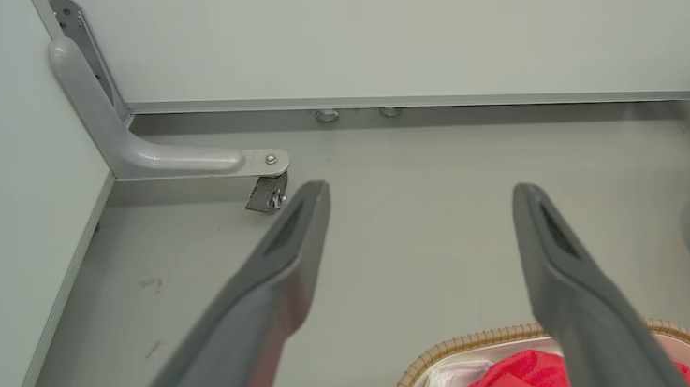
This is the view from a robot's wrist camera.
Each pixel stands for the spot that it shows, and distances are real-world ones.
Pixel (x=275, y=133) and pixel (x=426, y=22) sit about 29.9cm from each other.
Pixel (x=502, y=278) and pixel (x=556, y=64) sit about 33.4cm from each other.
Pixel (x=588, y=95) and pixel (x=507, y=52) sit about 17.8cm from each other.
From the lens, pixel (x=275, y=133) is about 74.8cm away.
